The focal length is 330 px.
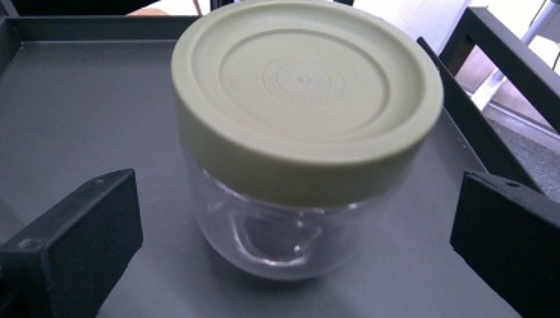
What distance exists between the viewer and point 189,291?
0.135 meters

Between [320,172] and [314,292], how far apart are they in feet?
0.276

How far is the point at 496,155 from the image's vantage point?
0.193 m

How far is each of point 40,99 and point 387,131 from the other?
20.5 centimetres

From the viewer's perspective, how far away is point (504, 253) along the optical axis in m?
0.078

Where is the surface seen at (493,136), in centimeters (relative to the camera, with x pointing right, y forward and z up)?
(12.2, 19.4, 1.3)

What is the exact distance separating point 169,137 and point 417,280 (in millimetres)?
146

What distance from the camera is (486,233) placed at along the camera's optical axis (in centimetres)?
8.3

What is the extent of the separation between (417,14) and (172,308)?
1704mm

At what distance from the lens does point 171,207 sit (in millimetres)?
158

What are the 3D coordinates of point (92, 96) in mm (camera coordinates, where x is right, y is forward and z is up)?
(-117, 200, 39)

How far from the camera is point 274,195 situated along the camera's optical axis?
84 millimetres

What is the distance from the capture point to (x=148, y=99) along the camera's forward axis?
20.3 centimetres

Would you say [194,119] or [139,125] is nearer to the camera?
[194,119]

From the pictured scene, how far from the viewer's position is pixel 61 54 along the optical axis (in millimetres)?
223

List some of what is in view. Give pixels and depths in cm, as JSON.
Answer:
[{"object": "pale green lid", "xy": [306, 78], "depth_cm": 10.2}]

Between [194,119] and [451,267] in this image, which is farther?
[451,267]
